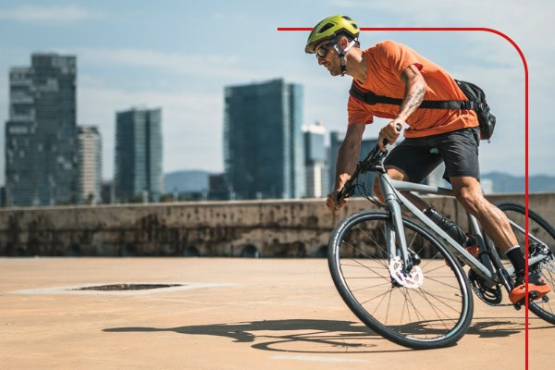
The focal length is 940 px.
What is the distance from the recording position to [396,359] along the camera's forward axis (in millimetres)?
4391

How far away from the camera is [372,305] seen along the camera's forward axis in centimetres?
659

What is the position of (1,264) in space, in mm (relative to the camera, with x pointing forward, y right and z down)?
(14234, -4167, 1193)

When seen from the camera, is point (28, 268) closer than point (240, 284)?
No

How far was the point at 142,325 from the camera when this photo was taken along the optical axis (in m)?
5.82

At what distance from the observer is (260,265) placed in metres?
12.3

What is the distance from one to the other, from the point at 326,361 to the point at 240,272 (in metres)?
6.56

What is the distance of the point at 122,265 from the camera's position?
1309 centimetres

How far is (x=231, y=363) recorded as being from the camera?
4.29m

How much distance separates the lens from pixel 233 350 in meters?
4.71

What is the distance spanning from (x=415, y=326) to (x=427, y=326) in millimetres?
69

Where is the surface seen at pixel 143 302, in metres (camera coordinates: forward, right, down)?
(7.28, -1.03, 0.91)

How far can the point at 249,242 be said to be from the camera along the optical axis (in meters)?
15.2

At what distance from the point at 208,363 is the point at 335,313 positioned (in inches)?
86.1

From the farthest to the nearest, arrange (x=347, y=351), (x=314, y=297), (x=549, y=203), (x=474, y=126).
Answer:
(x=549, y=203), (x=314, y=297), (x=474, y=126), (x=347, y=351)

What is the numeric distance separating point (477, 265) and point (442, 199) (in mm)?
7836

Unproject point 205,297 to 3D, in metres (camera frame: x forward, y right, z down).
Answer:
(7.62, -0.58, 0.91)

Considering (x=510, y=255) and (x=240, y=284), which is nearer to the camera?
(x=510, y=255)

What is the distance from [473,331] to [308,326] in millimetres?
964

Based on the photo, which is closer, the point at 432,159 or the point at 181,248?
the point at 432,159

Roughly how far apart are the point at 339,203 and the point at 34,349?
1836 mm

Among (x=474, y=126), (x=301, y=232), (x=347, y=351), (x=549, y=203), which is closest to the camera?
(x=347, y=351)

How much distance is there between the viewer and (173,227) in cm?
1606
